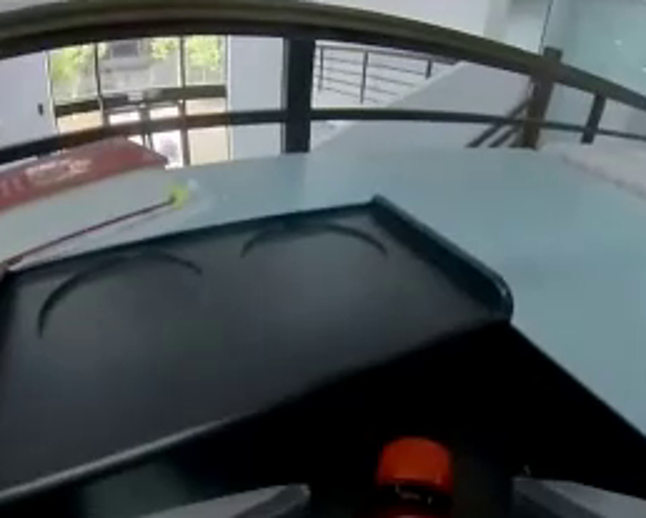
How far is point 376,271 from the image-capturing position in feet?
0.652

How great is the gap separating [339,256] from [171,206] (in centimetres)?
29.0

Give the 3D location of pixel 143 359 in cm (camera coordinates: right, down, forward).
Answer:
(-7.1, 3.7, 14.5)

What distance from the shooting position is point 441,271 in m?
0.198

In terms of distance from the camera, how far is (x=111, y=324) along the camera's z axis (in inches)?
6.40

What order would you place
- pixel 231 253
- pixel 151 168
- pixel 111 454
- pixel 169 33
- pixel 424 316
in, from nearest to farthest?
1. pixel 111 454
2. pixel 424 316
3. pixel 231 253
4. pixel 151 168
5. pixel 169 33

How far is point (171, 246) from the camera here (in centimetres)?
22.0

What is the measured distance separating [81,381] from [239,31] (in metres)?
0.741

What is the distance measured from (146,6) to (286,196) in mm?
452

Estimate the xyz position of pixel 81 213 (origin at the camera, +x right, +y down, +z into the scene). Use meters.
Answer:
(-0.242, -0.049, 0.369)

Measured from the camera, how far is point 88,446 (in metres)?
0.110

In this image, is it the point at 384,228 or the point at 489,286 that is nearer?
the point at 489,286

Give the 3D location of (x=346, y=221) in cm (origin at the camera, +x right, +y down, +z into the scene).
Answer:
(1.5, -2.5, 25.1)

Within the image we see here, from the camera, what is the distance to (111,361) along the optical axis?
14.3 centimetres

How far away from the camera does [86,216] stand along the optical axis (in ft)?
1.222

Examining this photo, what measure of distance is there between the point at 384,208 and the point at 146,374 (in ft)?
0.596

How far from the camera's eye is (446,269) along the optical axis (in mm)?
199

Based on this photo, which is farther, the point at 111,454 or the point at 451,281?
the point at 451,281

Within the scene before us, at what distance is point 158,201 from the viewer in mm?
423

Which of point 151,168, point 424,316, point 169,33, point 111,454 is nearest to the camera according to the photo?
point 111,454

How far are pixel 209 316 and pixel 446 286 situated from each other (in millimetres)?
115

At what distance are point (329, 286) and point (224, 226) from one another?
0.297ft
